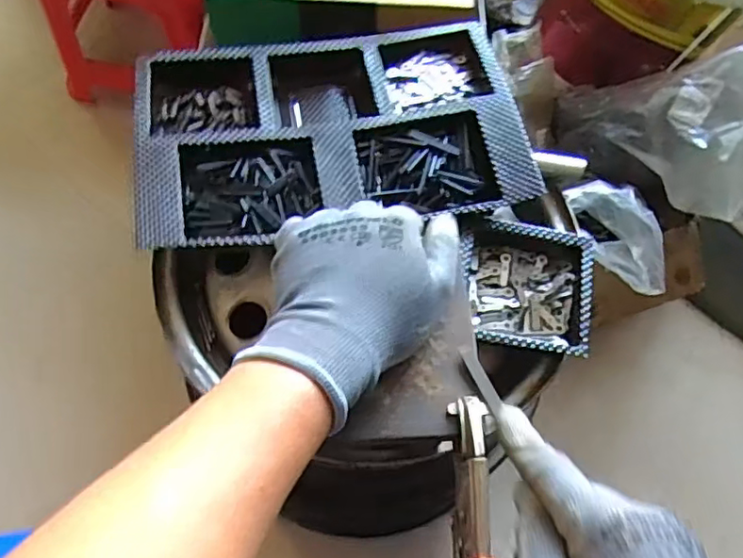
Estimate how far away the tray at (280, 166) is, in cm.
54.9
